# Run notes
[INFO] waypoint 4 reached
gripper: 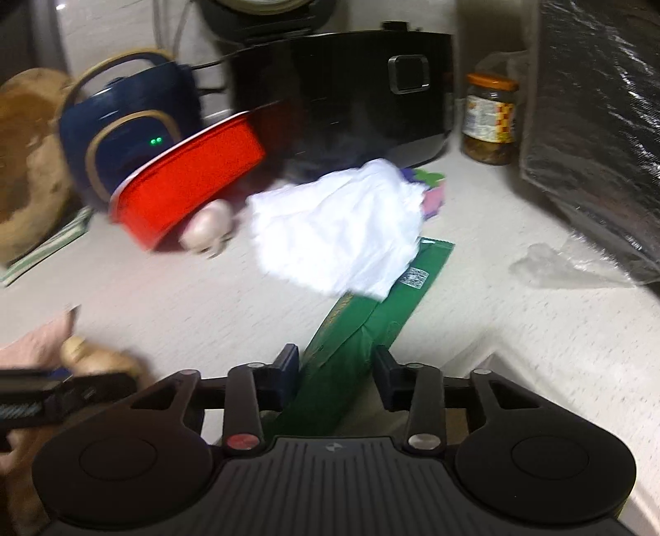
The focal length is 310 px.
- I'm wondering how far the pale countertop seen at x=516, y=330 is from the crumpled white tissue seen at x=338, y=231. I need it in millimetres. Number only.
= 147
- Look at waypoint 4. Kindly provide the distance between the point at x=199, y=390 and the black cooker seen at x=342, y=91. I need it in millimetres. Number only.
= 260
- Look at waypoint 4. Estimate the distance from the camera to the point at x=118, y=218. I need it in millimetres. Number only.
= 234
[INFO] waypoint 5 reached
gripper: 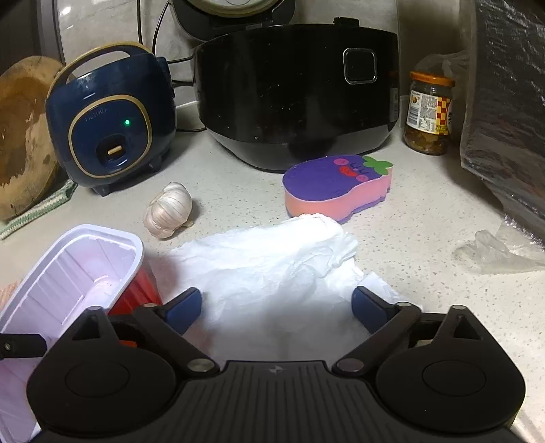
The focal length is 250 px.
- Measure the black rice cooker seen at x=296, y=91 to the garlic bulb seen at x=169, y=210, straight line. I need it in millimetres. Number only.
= 163
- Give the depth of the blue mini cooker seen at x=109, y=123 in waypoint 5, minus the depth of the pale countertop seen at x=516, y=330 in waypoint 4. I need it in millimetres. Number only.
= 69
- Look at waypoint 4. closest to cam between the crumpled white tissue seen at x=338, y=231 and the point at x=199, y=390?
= point at x=199, y=390
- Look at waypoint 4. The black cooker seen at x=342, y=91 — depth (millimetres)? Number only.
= 238
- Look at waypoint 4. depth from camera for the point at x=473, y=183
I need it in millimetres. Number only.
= 310
